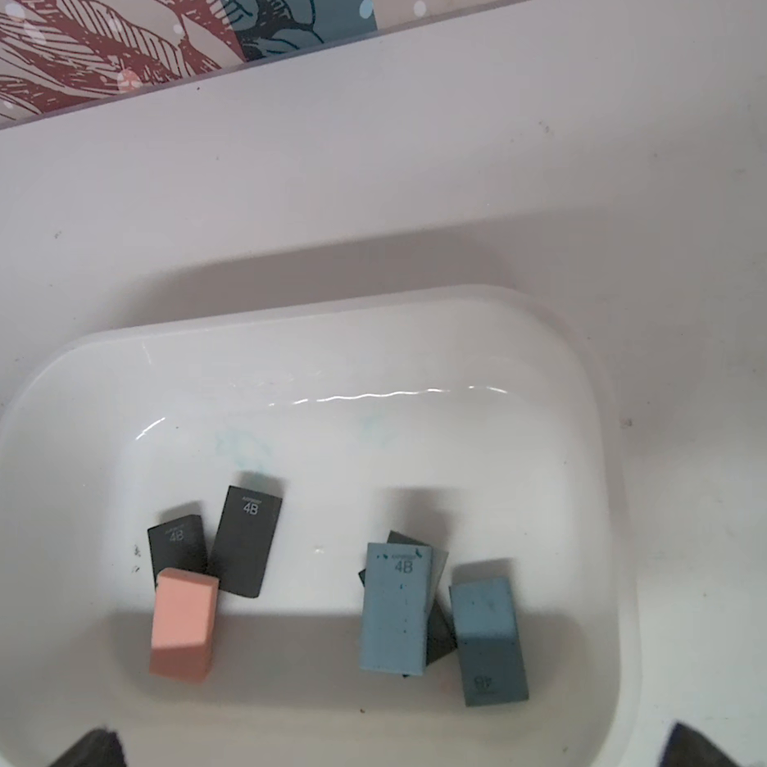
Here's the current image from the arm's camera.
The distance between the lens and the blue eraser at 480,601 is 22.4 centimeters.
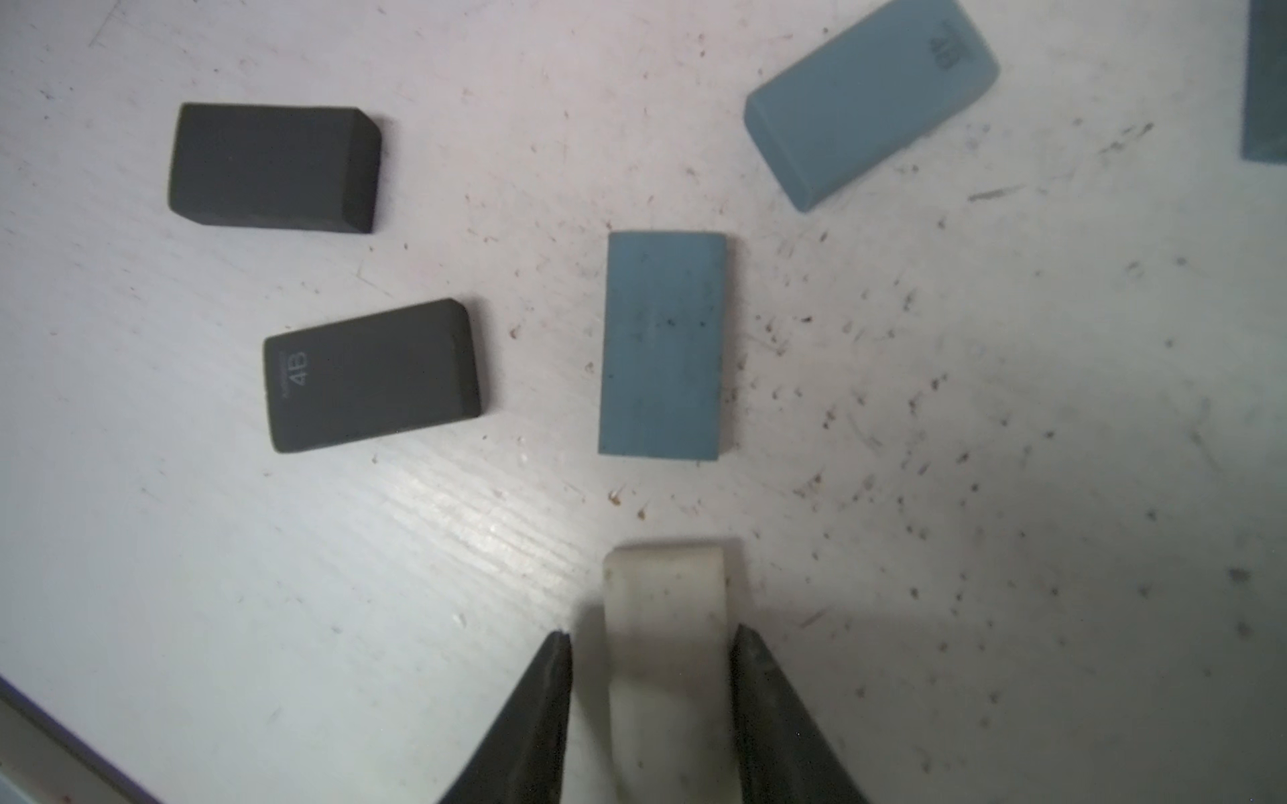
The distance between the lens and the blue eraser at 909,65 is 9.1 centimeters.
